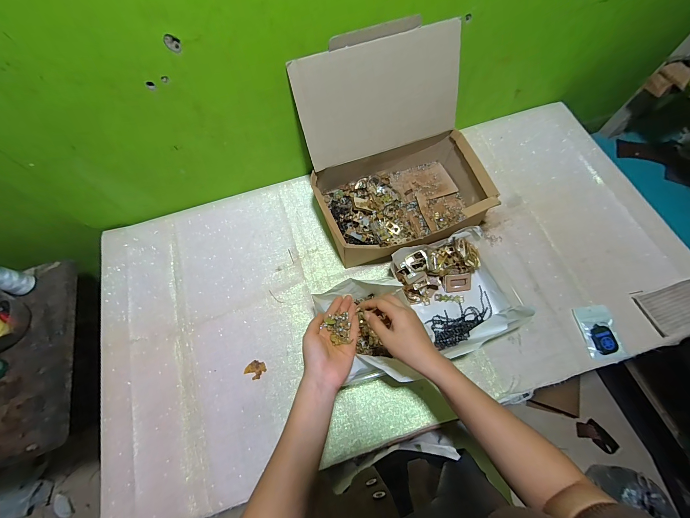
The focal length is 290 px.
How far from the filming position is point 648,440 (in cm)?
100.8

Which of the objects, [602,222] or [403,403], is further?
[602,222]

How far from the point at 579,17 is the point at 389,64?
421mm

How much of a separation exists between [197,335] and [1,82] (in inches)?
18.30

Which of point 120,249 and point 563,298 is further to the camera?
point 120,249

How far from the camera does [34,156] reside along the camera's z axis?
482 millimetres

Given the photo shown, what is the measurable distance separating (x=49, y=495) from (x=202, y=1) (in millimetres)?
1644

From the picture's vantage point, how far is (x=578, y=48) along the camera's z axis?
648mm

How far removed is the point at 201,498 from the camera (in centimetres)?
48.2

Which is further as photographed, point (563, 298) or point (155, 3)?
point (563, 298)

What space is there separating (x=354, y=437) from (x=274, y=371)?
0.610ft

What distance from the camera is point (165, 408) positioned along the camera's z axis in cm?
53.7

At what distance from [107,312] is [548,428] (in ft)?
4.738

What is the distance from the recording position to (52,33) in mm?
366

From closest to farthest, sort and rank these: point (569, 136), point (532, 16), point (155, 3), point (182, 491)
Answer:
point (155, 3), point (182, 491), point (532, 16), point (569, 136)

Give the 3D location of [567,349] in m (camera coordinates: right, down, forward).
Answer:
(0.415, 0.168, 0.542)

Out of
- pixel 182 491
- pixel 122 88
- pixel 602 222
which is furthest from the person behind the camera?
pixel 602 222

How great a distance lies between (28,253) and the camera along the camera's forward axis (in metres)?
0.653

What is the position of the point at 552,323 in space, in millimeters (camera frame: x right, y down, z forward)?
(402, 125, 566)

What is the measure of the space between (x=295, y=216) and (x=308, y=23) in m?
0.357

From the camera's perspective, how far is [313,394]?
381 mm

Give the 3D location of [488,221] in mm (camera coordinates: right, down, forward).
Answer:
(322, -83, 653)

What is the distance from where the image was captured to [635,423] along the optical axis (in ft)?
3.368
